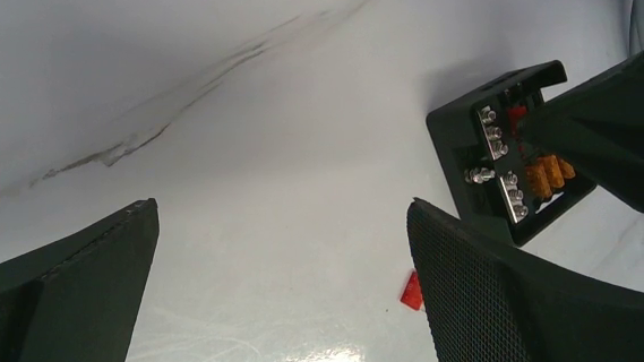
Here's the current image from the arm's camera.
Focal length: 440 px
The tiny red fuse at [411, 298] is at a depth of 24.9 centimeters.
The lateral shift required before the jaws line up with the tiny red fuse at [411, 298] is 7.9 centimeters to the right.
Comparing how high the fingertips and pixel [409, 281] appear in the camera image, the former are higher.
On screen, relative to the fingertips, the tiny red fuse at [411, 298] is lower.
